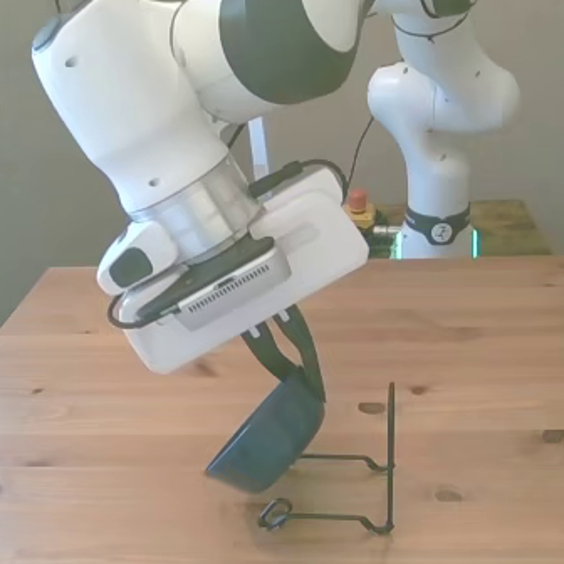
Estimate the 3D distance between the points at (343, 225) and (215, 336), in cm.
13.4
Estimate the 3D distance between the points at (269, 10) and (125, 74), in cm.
9.9
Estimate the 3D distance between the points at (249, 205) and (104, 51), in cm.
13.7
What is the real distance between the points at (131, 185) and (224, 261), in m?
0.083
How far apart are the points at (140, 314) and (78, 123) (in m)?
0.147
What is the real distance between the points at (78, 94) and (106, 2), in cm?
6.0
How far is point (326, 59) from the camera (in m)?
0.433
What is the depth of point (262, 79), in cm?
43.6
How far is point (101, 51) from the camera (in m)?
0.406
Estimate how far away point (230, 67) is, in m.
0.443
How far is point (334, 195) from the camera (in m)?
0.506
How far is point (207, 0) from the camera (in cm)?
44.6
